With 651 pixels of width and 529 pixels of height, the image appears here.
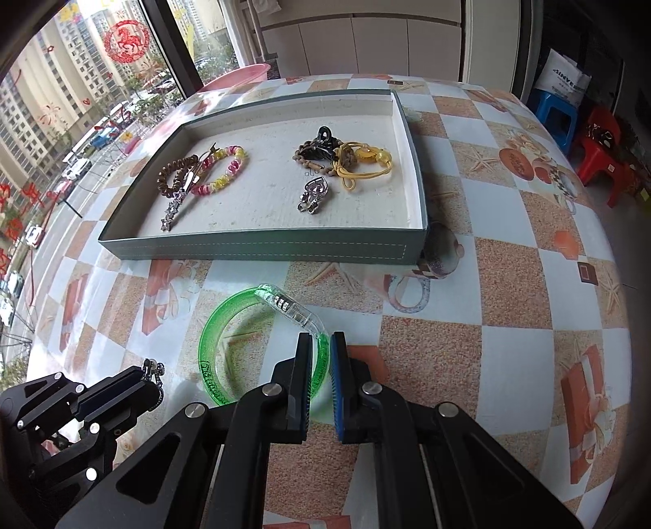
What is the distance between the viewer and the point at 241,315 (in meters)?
0.156

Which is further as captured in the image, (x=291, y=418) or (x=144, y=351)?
(x=144, y=351)

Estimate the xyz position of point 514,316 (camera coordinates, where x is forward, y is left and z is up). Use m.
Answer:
(0.123, -0.125, -0.025)

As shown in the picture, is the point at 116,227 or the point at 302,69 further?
the point at 302,69

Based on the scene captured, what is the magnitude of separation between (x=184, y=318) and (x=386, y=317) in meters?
0.139

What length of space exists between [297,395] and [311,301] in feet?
0.264

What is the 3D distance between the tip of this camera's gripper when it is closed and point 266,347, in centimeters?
3.6

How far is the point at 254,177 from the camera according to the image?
213 mm

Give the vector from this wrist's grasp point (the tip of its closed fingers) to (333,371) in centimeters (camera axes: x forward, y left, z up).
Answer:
(-3.4, -0.5, -0.1)

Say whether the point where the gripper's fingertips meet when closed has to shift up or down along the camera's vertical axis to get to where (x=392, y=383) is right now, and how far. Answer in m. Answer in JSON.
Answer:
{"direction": "down", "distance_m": 0.020}

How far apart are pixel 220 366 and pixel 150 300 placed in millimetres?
94

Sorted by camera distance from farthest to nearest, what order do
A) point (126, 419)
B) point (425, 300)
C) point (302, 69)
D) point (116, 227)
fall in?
point (302, 69) > point (116, 227) > point (425, 300) > point (126, 419)

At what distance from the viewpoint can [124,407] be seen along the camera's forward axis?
91 millimetres

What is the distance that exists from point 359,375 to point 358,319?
55 millimetres

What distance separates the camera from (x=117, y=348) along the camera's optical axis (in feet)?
0.523

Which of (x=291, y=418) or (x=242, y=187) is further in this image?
(x=242, y=187)

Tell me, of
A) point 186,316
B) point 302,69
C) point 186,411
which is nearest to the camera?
point 186,411

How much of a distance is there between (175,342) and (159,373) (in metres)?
0.032

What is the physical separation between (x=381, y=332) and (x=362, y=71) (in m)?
1.522

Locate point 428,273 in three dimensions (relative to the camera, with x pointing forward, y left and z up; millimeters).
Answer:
(148, -69, 3)

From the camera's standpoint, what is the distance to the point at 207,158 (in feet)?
0.767

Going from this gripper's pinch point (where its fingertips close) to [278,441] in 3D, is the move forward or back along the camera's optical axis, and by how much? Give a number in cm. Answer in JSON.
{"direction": "back", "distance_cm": 6.3}

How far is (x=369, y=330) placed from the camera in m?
0.139

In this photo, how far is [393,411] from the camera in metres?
0.067

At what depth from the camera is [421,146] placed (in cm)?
20.8

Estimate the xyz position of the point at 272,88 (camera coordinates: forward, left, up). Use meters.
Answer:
(0.348, 0.082, 0.338)

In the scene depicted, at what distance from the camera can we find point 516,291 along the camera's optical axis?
129 millimetres
